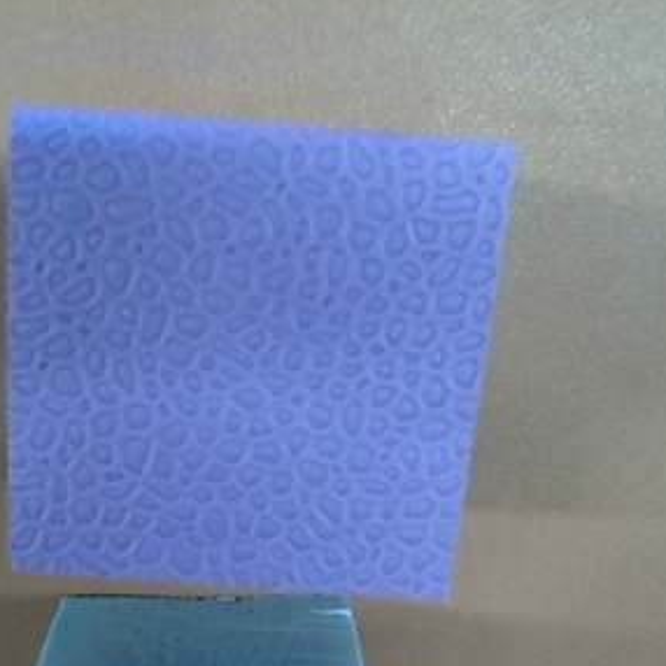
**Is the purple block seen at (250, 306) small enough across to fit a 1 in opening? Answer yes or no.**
no

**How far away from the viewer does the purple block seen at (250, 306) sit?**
108 mm

